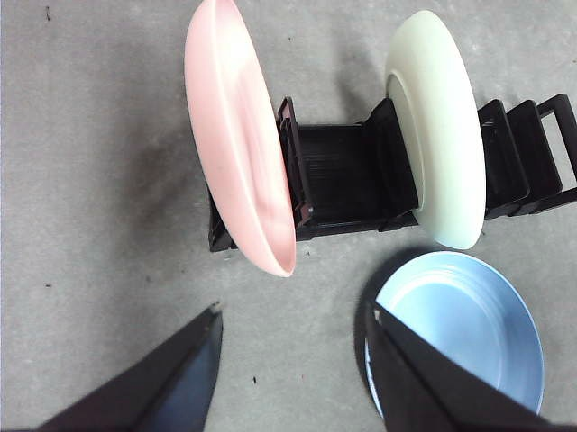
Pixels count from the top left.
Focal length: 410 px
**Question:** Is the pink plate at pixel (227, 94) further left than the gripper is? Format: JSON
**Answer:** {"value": true}

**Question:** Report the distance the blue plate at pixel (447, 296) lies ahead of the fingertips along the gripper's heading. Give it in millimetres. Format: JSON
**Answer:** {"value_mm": 266}

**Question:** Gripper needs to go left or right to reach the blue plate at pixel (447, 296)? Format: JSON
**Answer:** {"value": "right"}

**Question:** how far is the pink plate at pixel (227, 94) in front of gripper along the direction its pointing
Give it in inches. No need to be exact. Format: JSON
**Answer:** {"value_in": 5}

